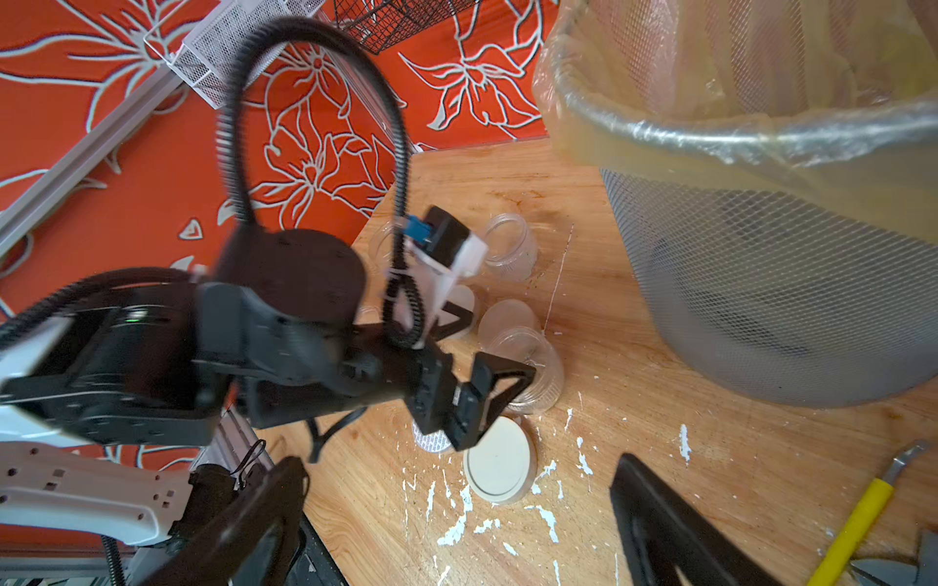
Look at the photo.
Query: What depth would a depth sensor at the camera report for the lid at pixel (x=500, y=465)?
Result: 0.361 meters
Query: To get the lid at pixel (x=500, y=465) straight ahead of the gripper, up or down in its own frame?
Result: down
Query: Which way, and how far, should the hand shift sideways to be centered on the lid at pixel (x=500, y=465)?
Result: right: 0.043 meters
